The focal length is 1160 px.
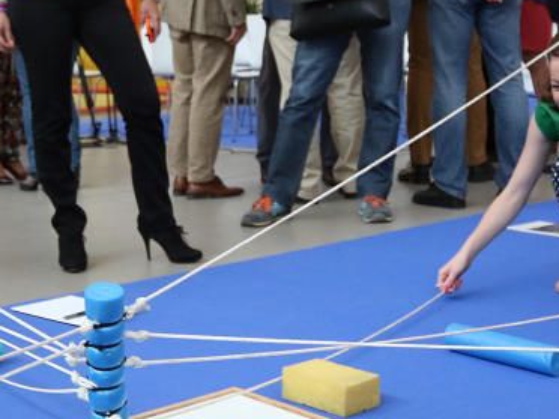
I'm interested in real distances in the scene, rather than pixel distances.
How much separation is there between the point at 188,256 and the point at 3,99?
209 cm

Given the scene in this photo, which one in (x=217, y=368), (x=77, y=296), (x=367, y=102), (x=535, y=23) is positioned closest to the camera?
(x=217, y=368)

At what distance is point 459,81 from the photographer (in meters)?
4.18

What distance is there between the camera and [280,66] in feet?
14.6

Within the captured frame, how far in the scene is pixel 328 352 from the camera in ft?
8.11

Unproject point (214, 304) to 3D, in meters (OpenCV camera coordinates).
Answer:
(-0.17, 0.24, 2.92)

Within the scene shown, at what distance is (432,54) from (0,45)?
1.73 meters

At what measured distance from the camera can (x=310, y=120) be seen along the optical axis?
3.92 meters

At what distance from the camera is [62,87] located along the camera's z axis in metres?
3.24

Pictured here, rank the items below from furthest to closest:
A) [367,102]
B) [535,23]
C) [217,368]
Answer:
[535,23], [367,102], [217,368]

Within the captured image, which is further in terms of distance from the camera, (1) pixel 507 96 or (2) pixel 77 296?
(1) pixel 507 96

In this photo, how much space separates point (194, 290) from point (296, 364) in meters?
0.77

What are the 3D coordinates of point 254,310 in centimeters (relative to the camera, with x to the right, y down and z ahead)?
(-6, 24, 286)

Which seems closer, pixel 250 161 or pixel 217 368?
pixel 217 368

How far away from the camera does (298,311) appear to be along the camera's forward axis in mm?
2843

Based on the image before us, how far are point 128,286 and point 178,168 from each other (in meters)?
1.68

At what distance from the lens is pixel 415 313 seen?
2808mm

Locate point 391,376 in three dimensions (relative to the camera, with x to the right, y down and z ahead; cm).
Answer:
(22, 33, 236)

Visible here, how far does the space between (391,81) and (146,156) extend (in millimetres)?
1101

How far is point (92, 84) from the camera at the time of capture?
934 cm

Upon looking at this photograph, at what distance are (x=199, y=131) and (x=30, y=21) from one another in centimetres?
148

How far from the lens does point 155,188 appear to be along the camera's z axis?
3.31 m

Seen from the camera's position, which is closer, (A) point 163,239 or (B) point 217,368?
(B) point 217,368
